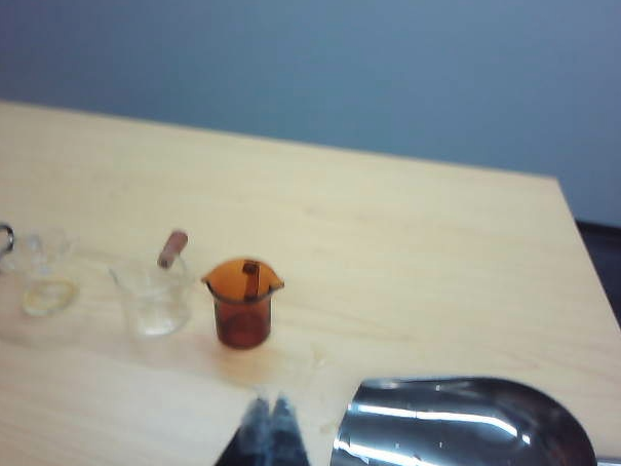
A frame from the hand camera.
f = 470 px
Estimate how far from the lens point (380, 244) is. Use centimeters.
56.1 cm

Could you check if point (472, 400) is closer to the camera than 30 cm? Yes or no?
no

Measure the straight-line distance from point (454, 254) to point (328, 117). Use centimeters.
139.1 cm

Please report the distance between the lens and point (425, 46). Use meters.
1.651 m

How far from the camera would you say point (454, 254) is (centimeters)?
55.3 cm

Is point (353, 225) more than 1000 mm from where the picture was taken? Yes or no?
no

